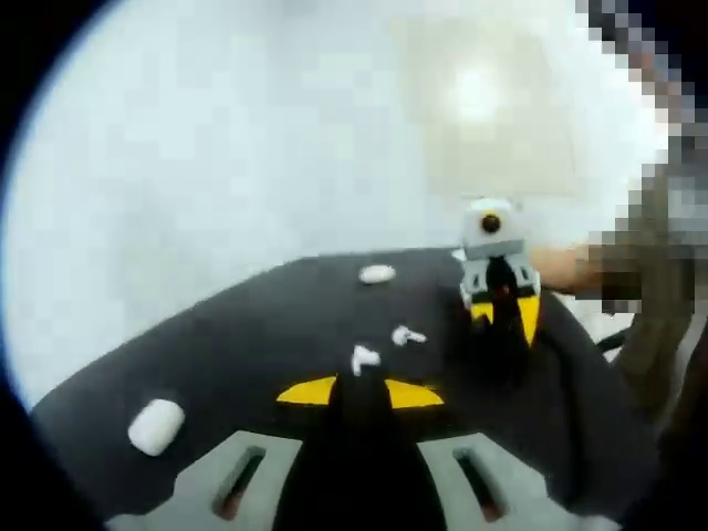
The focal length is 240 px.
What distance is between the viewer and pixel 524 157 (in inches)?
20.62

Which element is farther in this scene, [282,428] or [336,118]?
[336,118]

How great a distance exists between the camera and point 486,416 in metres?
0.12

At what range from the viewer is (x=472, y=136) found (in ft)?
1.83

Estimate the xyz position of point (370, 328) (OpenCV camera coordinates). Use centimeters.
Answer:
(0.9, 6.4, 26.7)

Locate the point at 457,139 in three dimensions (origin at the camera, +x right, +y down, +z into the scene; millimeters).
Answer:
(283, -397, 576)

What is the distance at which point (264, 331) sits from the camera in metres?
0.29

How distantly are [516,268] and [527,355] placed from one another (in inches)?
3.79

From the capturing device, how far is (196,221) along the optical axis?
1.411ft

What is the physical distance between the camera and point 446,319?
0.26 m

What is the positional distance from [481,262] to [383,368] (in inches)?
6.44

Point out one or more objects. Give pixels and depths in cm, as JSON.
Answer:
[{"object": "black table", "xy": [221, 365], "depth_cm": 21.0}]

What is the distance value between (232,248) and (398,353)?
519mm

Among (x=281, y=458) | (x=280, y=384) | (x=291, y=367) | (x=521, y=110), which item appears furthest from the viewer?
(x=521, y=110)

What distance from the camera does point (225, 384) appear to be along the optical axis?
0.18 meters

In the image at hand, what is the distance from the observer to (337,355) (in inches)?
8.63

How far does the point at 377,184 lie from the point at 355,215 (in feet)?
0.40

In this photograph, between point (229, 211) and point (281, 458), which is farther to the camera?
point (229, 211)
